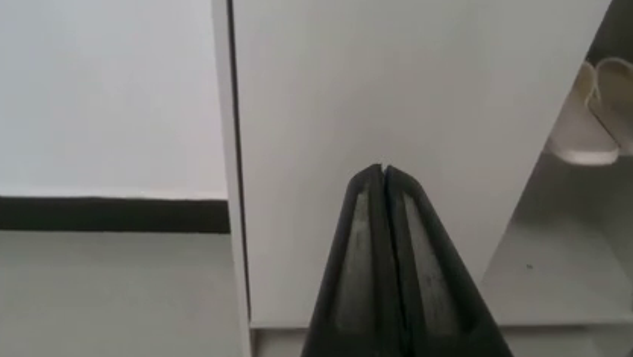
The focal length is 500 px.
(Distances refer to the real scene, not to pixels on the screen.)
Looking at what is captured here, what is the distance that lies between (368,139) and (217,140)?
1.287 ft

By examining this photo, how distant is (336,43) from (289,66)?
0.035 metres

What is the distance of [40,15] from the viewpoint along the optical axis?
610 millimetres

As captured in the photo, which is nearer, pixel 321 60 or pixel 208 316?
pixel 321 60

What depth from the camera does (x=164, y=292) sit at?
753 millimetres

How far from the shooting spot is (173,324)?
2.352ft

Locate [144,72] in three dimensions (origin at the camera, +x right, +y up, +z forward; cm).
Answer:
(-22.1, 13.6, 65.9)

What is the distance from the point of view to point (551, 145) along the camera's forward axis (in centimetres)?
47.8

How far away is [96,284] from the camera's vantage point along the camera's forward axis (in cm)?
75.6

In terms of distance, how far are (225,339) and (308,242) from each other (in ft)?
1.069

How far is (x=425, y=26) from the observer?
326 millimetres

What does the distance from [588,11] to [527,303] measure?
0.409 m

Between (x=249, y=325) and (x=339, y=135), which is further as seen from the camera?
(x=249, y=325)

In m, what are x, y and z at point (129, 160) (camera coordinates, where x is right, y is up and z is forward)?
(-0.276, 0.026, 0.750)

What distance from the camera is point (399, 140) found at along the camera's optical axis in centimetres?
38.6

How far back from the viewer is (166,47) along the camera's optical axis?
63.8 centimetres

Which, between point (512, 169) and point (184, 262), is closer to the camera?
point (512, 169)

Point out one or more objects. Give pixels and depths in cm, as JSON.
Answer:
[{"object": "floor", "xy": [43, 350], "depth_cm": 68.1}, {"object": "white slippers", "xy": [620, 116], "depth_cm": 52.3}]
